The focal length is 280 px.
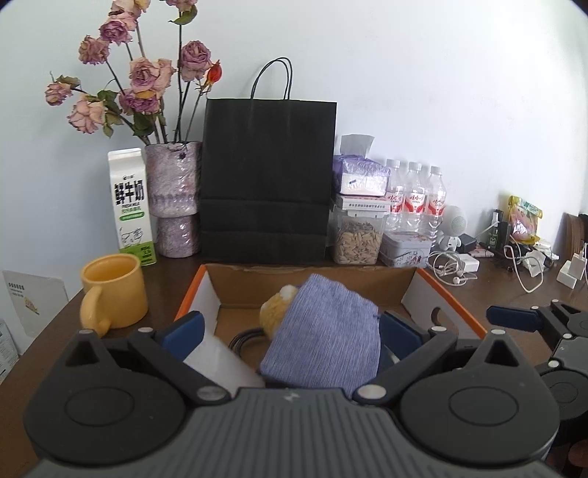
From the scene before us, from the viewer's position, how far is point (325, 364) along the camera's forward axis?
214 millimetres

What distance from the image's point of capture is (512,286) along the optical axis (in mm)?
482

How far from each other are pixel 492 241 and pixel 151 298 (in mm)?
876

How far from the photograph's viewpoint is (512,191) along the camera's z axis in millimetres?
659

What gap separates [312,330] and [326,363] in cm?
3.5

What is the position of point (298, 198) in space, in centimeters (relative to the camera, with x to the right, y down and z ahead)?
(1.2, -9.0, 52.0)

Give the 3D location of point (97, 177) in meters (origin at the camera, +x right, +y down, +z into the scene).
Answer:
(-0.509, -0.179, 0.572)

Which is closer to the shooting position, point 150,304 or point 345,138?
point 150,304

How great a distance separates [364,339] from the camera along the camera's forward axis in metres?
0.24

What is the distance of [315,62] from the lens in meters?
0.52

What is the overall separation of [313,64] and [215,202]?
0.38 metres

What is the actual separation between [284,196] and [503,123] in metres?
0.71

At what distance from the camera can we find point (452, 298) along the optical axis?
30.8 cm

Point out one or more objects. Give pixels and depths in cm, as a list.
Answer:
- open cardboard box (250, 291): 38.9 cm
- black paper bag (268, 176): 50.7 cm
- tin (404, 249): 54.7 cm
- milk carton (132, 205): 45.2 cm
- blue-purple knit pouch (323, 338): 23.2 cm
- seed jar (358, 238): 54.9 cm

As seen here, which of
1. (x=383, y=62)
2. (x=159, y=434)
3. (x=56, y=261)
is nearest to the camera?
(x=159, y=434)

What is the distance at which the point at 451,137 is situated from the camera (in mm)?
597

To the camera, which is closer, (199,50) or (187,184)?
(199,50)

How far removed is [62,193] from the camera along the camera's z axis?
572mm
